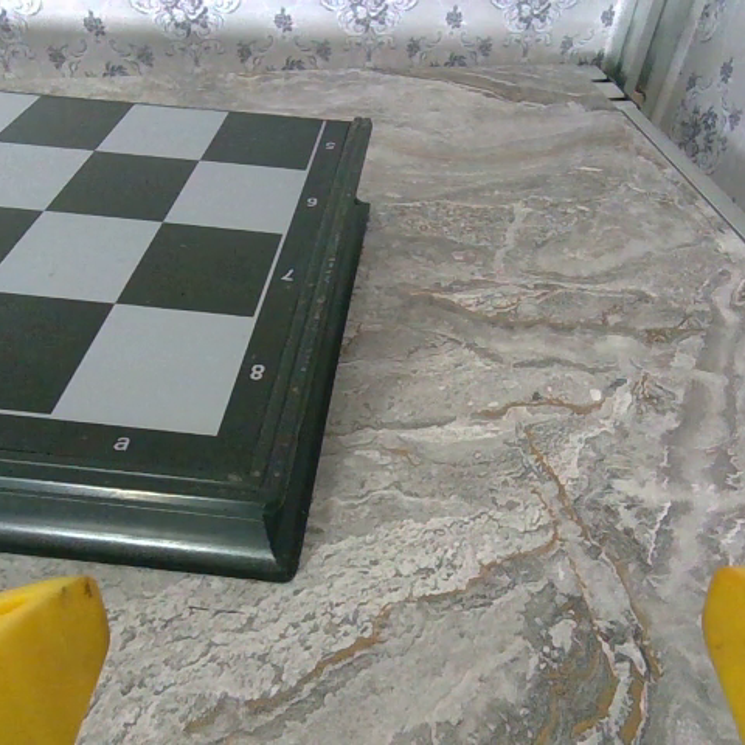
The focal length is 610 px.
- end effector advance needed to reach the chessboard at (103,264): 109 mm
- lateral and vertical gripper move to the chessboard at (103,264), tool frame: 90 mm to the left, then 24 mm up
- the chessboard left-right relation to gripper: Left
